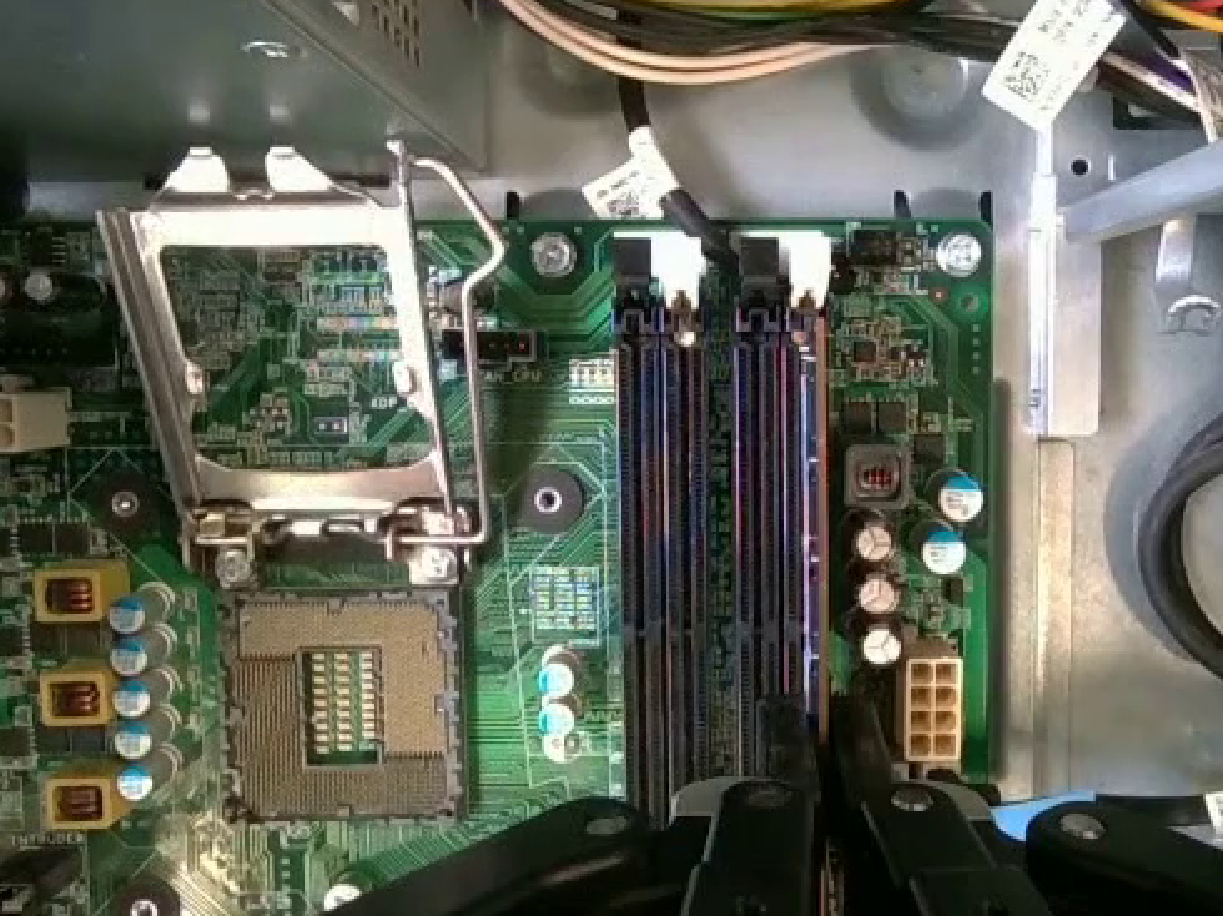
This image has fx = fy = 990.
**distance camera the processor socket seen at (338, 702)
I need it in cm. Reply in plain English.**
The processor socket seen at (338, 702) is at a depth of 17.8 cm.

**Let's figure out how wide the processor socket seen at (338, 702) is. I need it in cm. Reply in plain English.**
The real-world width of the processor socket seen at (338, 702) is close to 4.1 cm.

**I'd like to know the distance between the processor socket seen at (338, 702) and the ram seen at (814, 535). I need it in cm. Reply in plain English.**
The 3D distance between the processor socket seen at (338, 702) and the ram seen at (814, 535) comes to 9.2 cm.

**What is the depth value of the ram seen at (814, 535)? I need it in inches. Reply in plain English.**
The depth of the ram seen at (814, 535) is 6.6 in.

